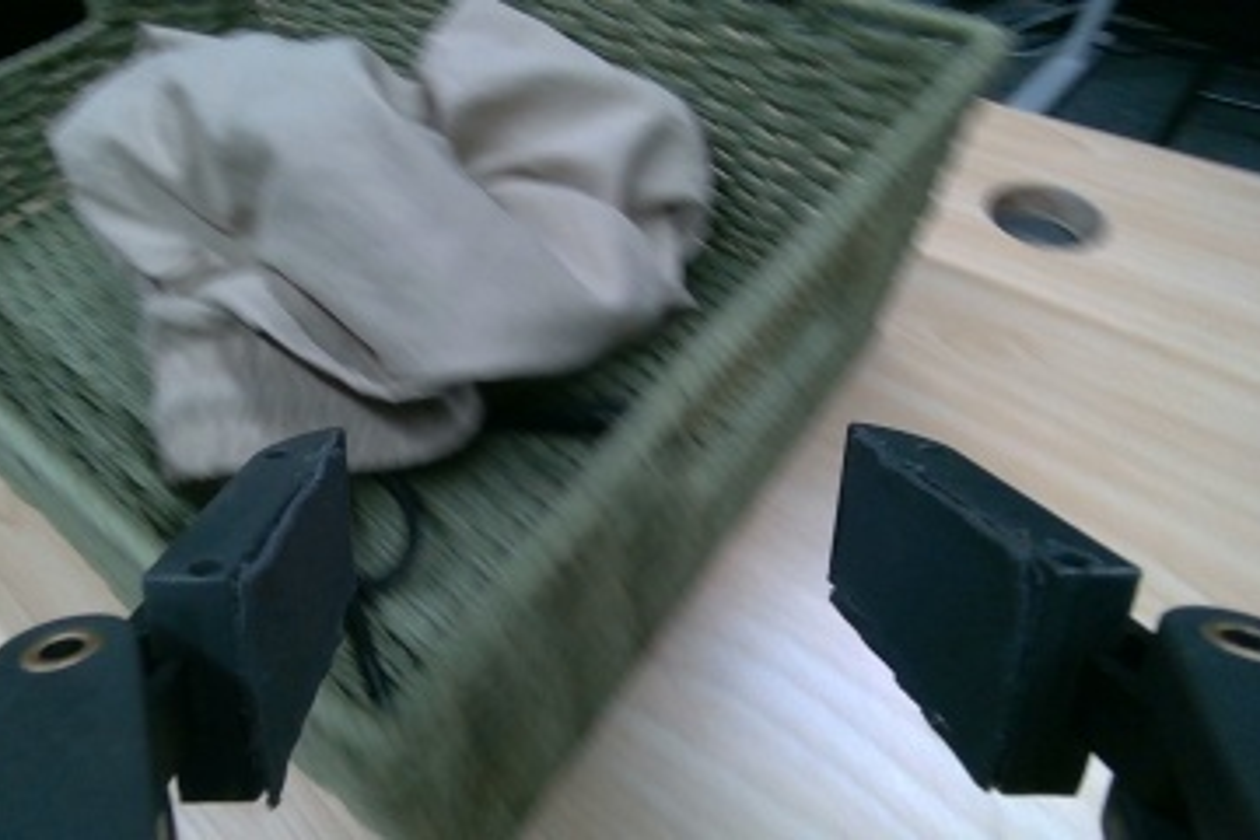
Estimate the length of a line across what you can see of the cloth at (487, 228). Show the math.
Actual size: about 21.5 cm
Opposite edges: (121, 262), (703, 209)
Apparent size = sqrt((703 - 121)^2 + (262 - 209)^2) = 584 px
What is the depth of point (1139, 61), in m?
1.643
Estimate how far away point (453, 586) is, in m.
0.247
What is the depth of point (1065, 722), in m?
0.067
